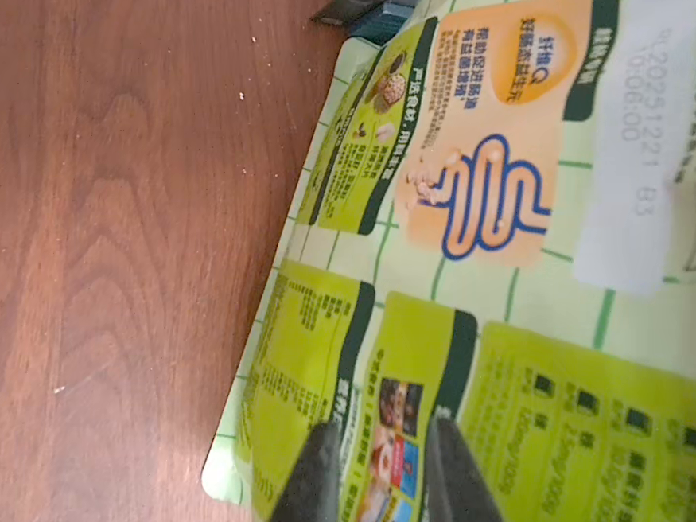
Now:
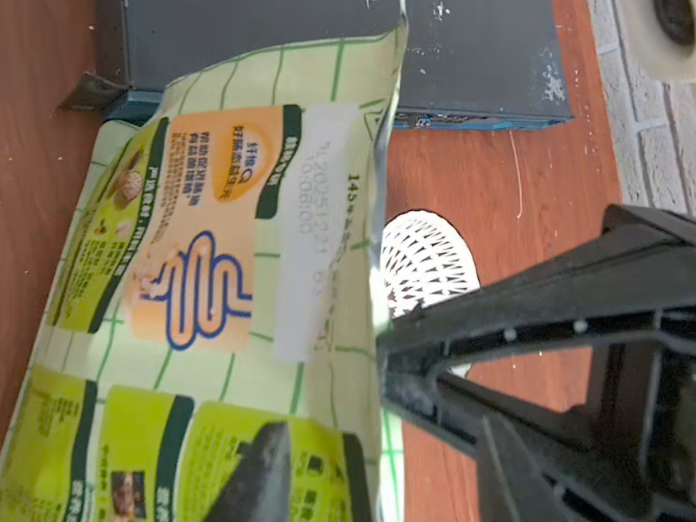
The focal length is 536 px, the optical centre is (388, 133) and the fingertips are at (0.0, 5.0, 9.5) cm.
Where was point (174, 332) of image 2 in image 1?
[451, 241]
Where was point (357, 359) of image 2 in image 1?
out of view
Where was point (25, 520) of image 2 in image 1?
[288, 406]
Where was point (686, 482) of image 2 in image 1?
out of view
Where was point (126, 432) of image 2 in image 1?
[406, 340]
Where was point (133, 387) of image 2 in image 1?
[410, 295]
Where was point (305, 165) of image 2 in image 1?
[634, 57]
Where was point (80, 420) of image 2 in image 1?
[352, 320]
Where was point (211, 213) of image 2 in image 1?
[496, 116]
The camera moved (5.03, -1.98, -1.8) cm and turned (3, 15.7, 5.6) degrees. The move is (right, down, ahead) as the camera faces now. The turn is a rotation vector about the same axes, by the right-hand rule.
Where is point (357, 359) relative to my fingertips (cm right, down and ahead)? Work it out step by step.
Same point in image 1: out of view, so can't triangulate
Depth by eye ≈ 12.4 cm
Right of the camera ≈ -0.7 cm
Down from the camera ≈ 4.9 cm
From the fingertips = (right, down, depth) - fingertips = (-0.7, 4.9, 12.4) - (0.0, 5.0, 9.5) = (-0.7, -0.1, 2.9) cm
Between the fingers? no
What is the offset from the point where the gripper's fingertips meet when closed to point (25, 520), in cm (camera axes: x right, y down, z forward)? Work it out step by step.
Same point in image 1: (288, 406)
Lens distortion: small
With the camera's turn undone = (288, 406) rotated by (-3, -15.7, -5.6) degrees = (151, 487)
Disparity in x = 151 - 25 = 126 px
Pixels from centre = 151 - 388 = -237 px
Depth = (focal length × move right - pixels from centre × move ahead) / disparity = (536 × 5.03 - (-237) × (-1.8)) / 126 = (2696.08 - 426.6) / 126 = 2269.48 / 126 = 18.0 cm
Right of the camera ≈ -12.3 cm
Down from the camera ≈ 12.2 cm
From the fingertips = (right, down, depth) - fingertips = (-12.3, 12.2, 18.0) - (0.0, 5.0, 9.5) = (-12.3, 7.2, 8.5) cm
Between the fingers? no
